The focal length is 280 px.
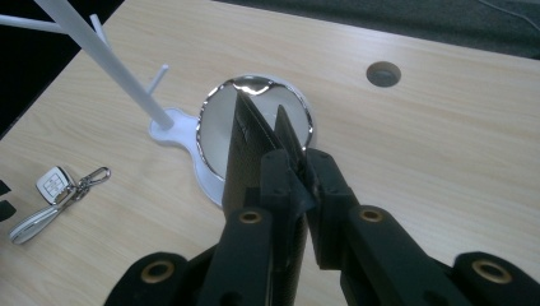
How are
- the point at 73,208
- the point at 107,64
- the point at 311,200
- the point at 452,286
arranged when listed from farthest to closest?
1. the point at 73,208
2. the point at 107,64
3. the point at 311,200
4. the point at 452,286

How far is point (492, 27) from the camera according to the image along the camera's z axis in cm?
120.3

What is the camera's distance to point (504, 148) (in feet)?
1.098

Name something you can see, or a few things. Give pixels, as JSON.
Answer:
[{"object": "wallet", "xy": [246, 144]}]

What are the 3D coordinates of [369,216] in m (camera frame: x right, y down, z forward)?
(0.027, 0.017, 0.075)

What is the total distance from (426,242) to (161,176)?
34.5cm

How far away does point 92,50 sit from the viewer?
27.2 cm

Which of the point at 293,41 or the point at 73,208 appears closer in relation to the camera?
the point at 73,208

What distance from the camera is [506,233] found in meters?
0.297

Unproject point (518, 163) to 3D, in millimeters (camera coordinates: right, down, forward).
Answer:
(294, 13, 324)

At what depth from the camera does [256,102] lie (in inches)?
11.50

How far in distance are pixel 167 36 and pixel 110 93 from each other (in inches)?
5.90

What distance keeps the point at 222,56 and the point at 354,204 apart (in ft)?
1.462

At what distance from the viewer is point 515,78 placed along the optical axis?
0.374 m

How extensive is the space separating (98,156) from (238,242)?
0.445 metres

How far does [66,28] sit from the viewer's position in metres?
0.249

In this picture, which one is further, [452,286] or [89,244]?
[89,244]

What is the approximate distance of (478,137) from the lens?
1.136 feet
